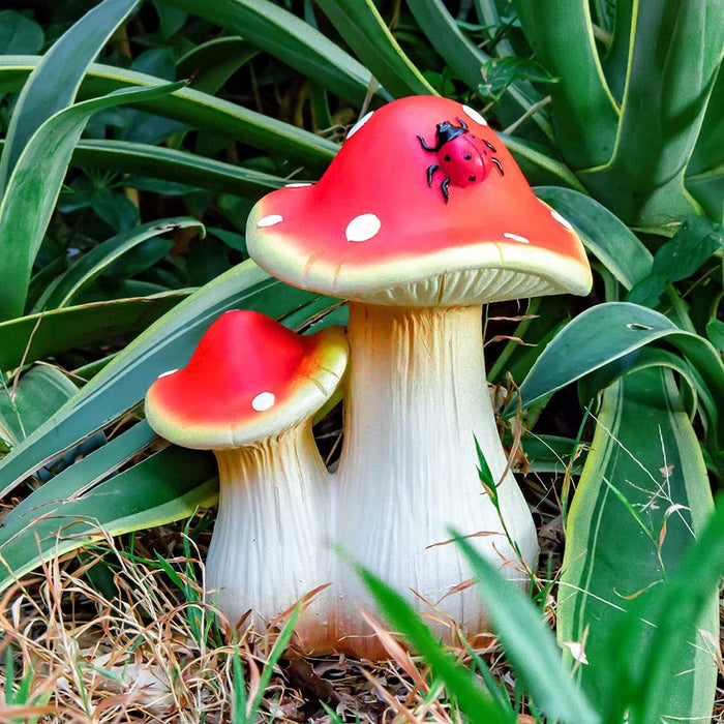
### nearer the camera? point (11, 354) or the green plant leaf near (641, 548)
The green plant leaf near (641, 548)

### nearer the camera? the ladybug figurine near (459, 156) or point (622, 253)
The ladybug figurine near (459, 156)

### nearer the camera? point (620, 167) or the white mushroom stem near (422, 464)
The white mushroom stem near (422, 464)

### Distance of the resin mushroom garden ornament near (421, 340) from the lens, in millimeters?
Approximately 884 mm

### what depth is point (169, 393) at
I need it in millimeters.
Approximately 901 mm

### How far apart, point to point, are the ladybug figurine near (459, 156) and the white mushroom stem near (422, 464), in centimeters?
Approximately 19.5 cm

